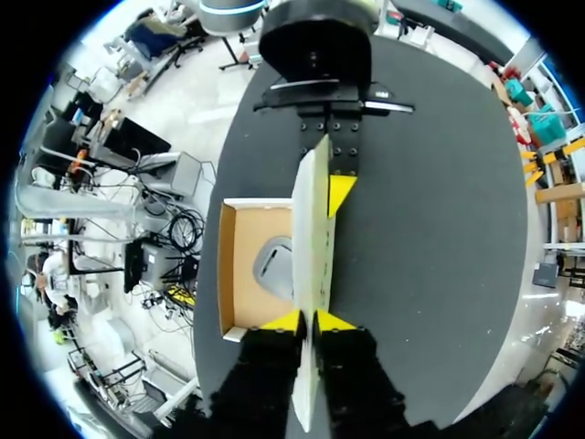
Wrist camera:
[request] Depth to the spot at (251, 343), please. Round it. Spell it out.
[reply] Seven centimetres
[request] Given 30 centimetres, is the spot at (163, 179) nearer the camera than that? Yes or no?
[reply] No
[request] Which is at a greater distance from the camera, the spot at (393, 194) or the spot at (337, 126)?
[reply] The spot at (393, 194)
